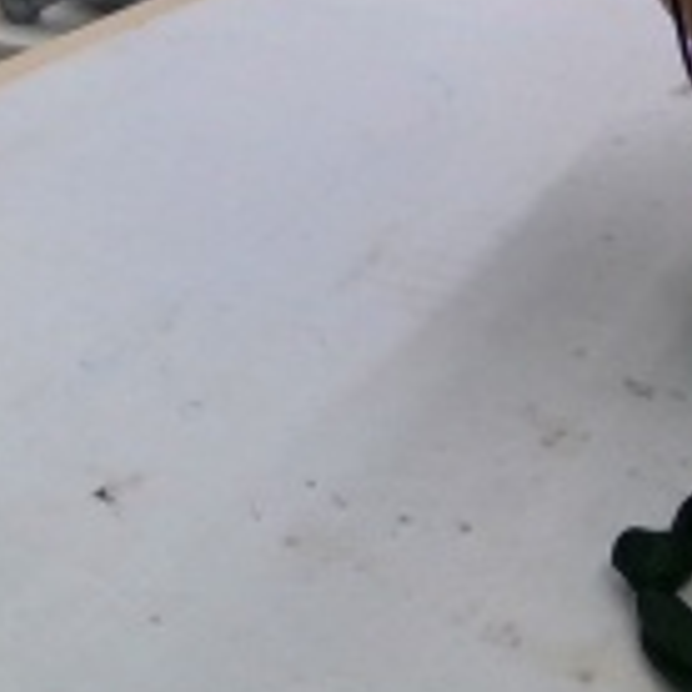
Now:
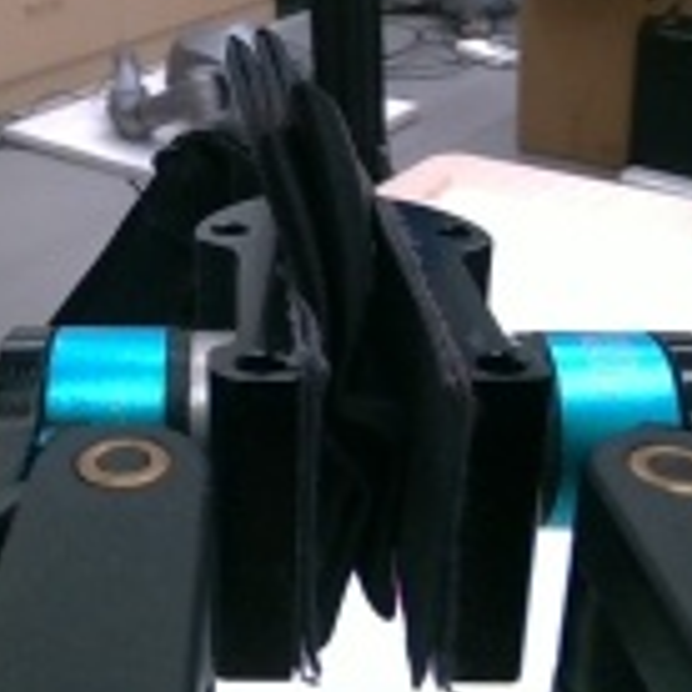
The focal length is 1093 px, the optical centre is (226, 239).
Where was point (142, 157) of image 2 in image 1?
[30, 38]
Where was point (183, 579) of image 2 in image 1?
on the gripper
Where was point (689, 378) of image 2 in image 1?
on the gripper
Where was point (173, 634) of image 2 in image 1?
on the gripper
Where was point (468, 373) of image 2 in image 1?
on the gripper
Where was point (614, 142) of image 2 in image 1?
hidden
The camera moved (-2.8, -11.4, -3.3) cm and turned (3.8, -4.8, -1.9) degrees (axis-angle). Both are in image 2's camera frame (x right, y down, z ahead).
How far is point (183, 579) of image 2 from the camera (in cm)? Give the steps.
In image 1: it moves with the camera, so can't triangulate
Estimated depth ≈ 6.0 cm
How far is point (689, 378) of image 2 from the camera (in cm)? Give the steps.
In image 1: it moves with the camera, so can't triangulate
Estimated depth ≈ 8.2 cm
